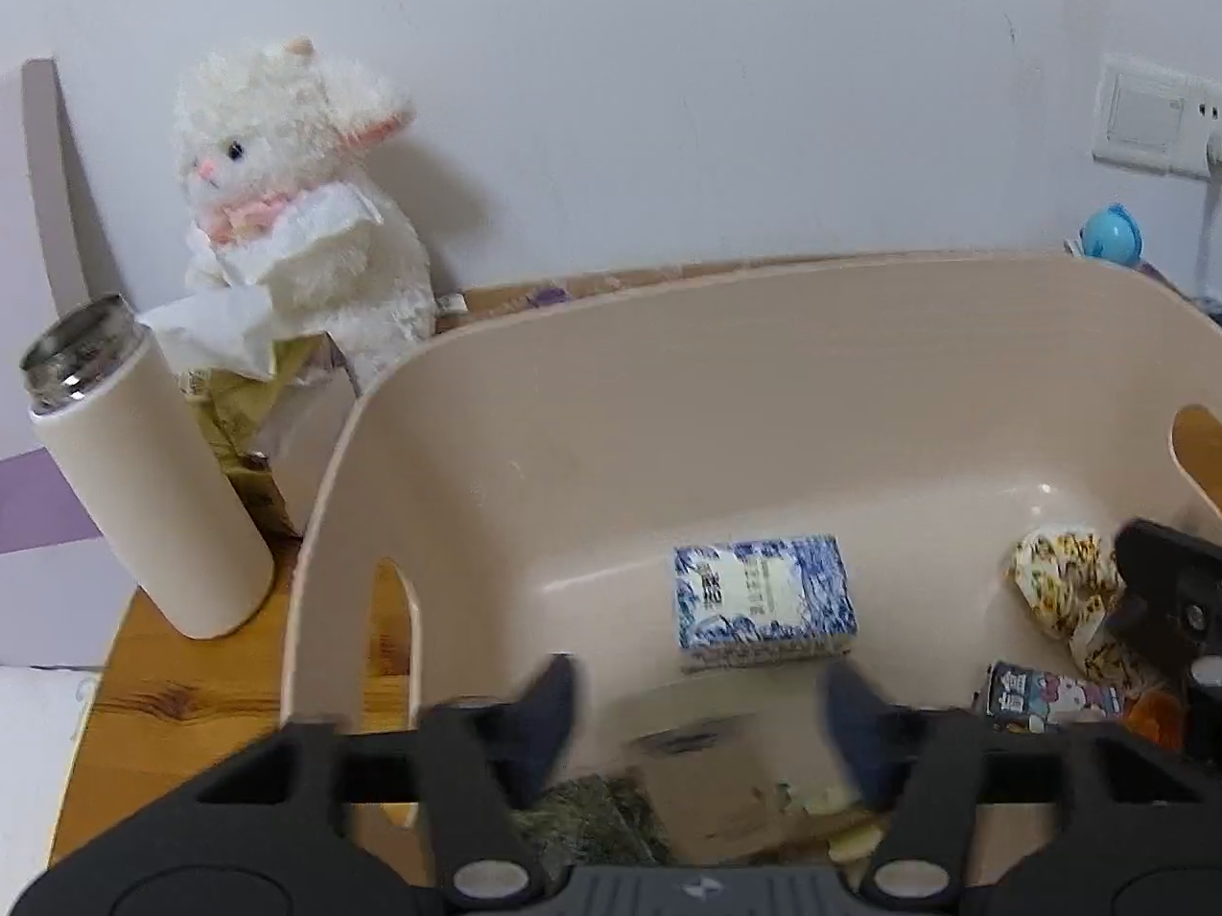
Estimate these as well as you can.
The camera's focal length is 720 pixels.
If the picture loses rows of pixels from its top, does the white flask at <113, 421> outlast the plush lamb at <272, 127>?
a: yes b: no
a
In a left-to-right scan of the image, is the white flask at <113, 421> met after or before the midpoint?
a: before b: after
a
